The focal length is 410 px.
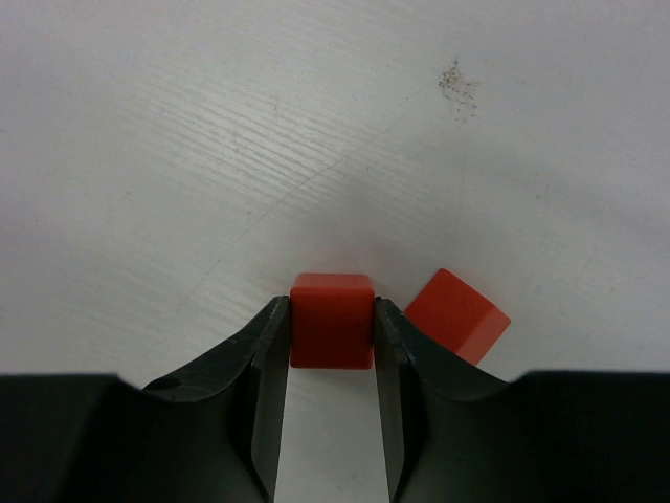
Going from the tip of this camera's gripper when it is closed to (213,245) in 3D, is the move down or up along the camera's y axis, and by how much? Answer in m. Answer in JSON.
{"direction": "up", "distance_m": 0.022}

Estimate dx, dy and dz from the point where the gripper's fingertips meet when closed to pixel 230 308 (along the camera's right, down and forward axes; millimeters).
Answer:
(-42, 4, 24)

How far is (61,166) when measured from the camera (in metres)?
0.167

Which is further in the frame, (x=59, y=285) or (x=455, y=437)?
(x=59, y=285)

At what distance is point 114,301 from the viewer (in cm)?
17.3

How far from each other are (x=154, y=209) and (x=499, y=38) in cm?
15.4

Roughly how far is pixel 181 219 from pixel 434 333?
112 millimetres

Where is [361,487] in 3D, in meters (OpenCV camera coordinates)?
(0.014, 0.106, 0.182)

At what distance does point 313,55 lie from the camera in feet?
0.531

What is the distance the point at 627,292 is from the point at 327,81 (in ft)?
0.500

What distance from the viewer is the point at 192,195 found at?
0.552 feet

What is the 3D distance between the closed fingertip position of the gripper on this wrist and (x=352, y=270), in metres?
0.027

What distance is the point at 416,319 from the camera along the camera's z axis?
16.8cm

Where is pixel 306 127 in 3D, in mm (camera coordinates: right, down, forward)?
(-10, -49, 165)

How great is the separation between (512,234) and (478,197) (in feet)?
0.068

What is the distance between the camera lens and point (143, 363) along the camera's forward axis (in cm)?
17.6

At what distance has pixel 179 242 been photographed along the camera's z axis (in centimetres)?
17.0

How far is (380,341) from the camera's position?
4.56 inches

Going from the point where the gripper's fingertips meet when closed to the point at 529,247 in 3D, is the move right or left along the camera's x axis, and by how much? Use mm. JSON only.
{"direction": "right", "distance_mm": 82}

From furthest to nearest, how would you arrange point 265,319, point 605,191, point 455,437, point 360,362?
point 605,191 > point 360,362 > point 265,319 > point 455,437

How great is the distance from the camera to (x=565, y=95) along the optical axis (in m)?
0.163

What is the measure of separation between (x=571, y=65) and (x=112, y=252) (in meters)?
0.201

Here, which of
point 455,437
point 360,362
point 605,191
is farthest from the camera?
point 605,191

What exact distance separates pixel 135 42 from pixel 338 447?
0.617 feet

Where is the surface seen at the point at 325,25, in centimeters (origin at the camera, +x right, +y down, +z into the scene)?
(-0.2, -8.8, 16.1)

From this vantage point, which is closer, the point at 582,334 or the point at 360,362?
the point at 360,362

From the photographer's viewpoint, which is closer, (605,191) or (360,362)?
(360,362)
